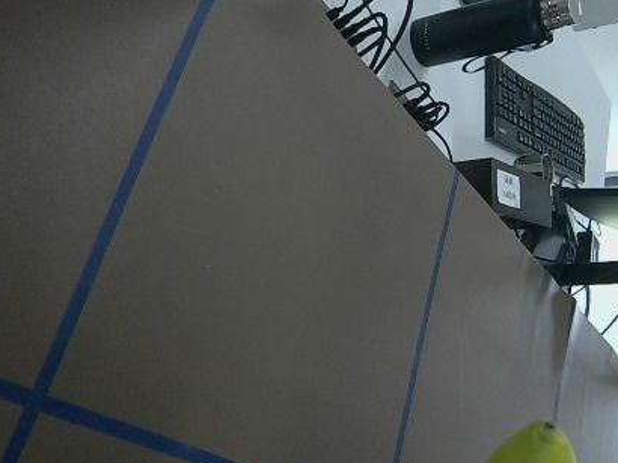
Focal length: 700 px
What distance separates pixel column 602, row 456 from pixel column 178, row 406? (Unit: cm) Just the number.

93.6

Let me know whether pixel column 507, row 198 is farther from the camera than 200 centimeters.

no

Depth estimate for pixel column 207, row 398, please. (Unit: cm) Just the number.

52.8

Find which of pixel column 178, row 406 and pixel column 368, row 237 lies farther from the camera.

pixel column 368, row 237

Who's closer to the camera, pixel column 602, row 456 or pixel column 373, row 26?

pixel column 373, row 26

